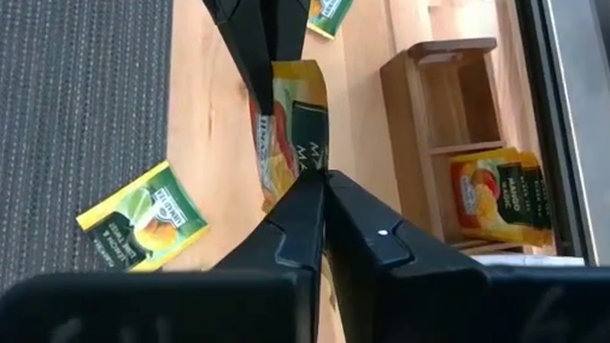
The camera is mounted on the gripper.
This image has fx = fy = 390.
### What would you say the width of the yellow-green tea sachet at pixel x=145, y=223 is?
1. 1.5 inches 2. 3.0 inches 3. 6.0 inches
2. 3.0 inches

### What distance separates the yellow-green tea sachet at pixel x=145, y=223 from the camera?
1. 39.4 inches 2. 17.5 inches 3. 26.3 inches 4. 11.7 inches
4. 11.7 inches

